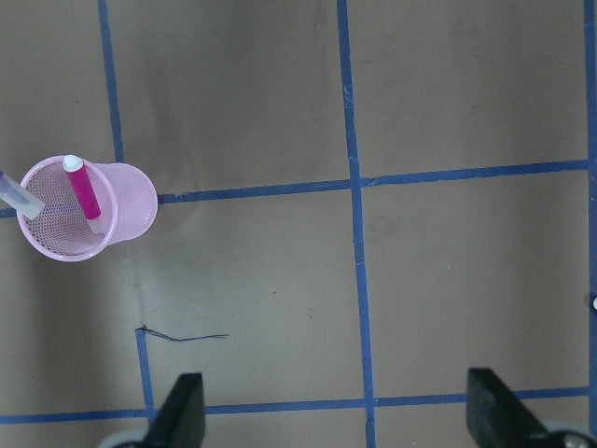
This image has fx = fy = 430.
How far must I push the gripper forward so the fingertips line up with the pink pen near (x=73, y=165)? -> 20.1 centimetres.
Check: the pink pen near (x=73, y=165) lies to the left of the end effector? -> Yes.
